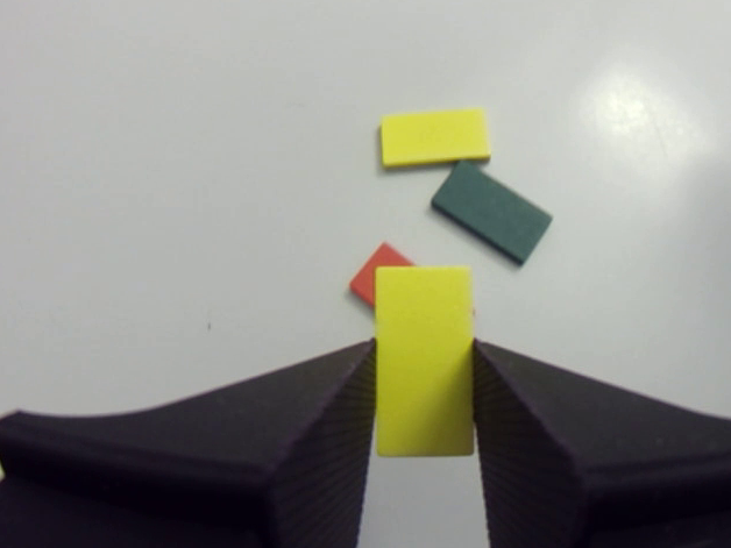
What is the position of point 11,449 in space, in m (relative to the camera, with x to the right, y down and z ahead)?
(-0.041, 0.021, 0.049)

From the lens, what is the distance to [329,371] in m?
0.100

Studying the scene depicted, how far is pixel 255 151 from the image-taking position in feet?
0.703

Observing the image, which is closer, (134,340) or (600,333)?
(600,333)

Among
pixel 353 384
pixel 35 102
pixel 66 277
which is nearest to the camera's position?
pixel 353 384

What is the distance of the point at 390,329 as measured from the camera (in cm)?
13.6

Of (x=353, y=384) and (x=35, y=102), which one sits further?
(x=35, y=102)

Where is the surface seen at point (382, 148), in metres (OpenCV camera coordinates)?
(0.006, -0.048, 0.201)

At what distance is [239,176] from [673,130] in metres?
0.185

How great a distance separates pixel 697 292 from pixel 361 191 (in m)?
0.138

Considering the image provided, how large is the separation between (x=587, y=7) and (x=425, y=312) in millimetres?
175

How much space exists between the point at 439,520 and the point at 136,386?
128 millimetres

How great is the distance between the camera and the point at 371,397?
0.127 metres

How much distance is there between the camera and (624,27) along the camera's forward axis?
20.3 cm

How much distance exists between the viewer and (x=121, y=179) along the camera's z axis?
0.727 feet

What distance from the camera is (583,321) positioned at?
180mm

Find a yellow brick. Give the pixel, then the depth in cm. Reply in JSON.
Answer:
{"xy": [423, 393], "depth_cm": 13.3}

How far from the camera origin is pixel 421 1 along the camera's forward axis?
220 millimetres
